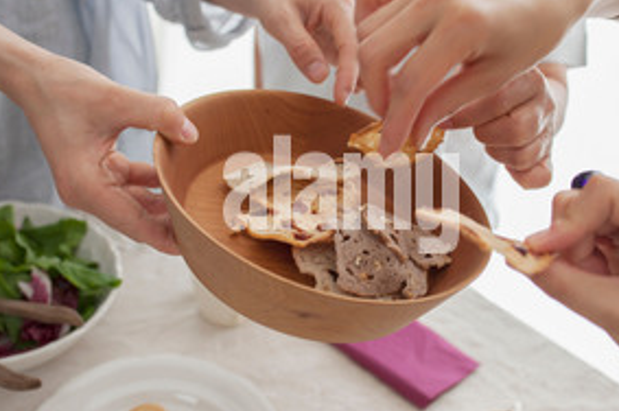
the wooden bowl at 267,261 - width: 213 mm
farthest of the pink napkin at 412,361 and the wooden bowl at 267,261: the pink napkin
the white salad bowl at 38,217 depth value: 812 mm
